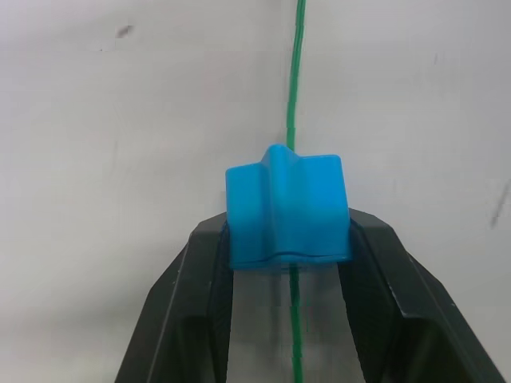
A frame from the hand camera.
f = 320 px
### what is distance of the blue block to the camera
7.6 centimetres

### What gripper opening do I need for the blue block?
3.1 centimetres

